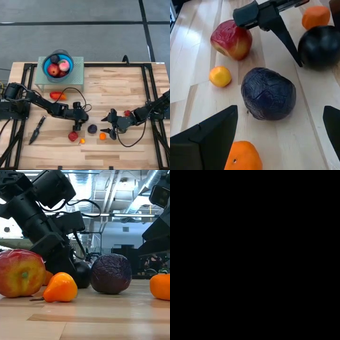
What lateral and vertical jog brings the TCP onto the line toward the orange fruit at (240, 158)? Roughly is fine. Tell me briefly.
3 cm left and 6 cm down to line up with the orange fruit at (240, 158).
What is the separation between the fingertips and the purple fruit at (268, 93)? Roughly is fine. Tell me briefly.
4 cm, roughly.
